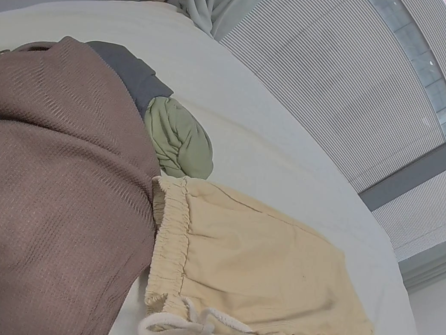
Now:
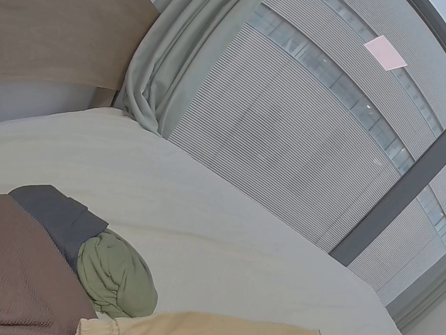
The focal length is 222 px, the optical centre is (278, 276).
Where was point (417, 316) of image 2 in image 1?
[424, 281]
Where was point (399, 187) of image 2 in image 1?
[442, 150]
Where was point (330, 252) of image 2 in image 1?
[359, 193]
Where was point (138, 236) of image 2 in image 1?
[195, 114]
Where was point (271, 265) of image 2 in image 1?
[307, 182]
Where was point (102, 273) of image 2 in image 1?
[169, 127]
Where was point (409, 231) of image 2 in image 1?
[438, 198]
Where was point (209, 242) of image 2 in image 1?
[256, 141]
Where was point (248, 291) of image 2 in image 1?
[288, 194]
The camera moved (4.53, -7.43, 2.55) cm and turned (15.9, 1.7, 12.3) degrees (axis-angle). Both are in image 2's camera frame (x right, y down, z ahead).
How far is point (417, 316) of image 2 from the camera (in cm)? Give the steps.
Match in image 1: (424, 281)
Lens distortion: too large to triangulate
Depth by eye: about 184.6 cm
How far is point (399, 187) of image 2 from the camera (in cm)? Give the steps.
Match in image 1: (442, 150)
Lens distortion: too large to triangulate
Depth by eye: about 132.3 cm
